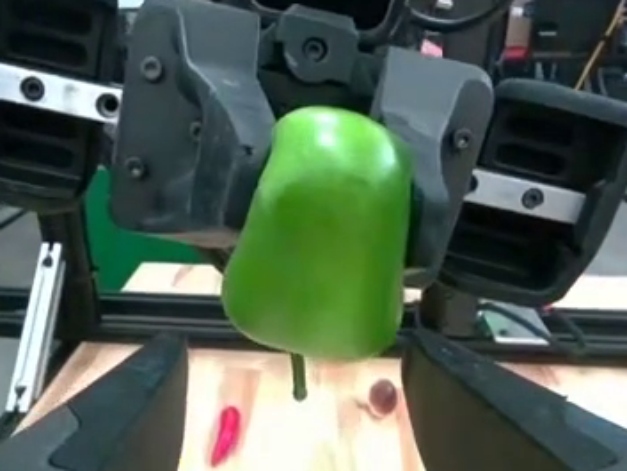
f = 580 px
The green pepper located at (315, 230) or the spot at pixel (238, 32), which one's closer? the green pepper located at (315, 230)
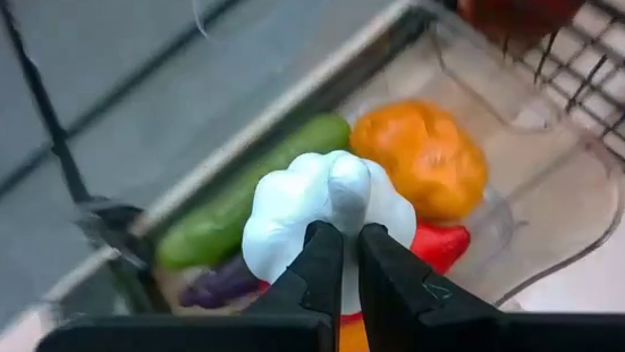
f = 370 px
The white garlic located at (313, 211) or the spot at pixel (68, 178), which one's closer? the white garlic located at (313, 211)
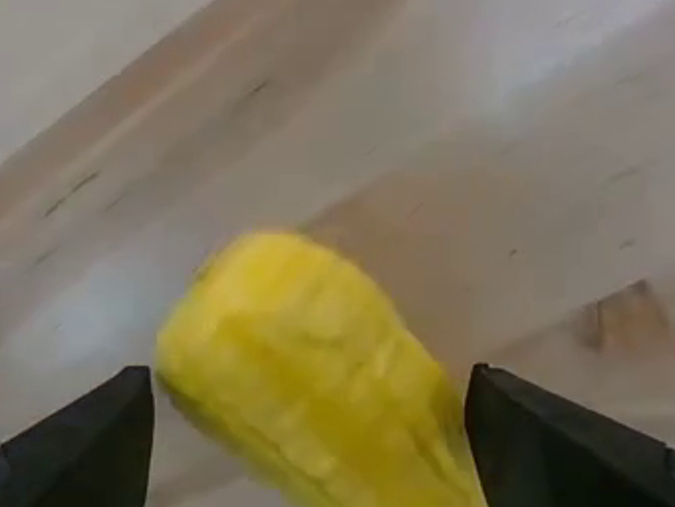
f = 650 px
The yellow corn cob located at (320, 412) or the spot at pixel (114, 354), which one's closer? the yellow corn cob located at (320, 412)
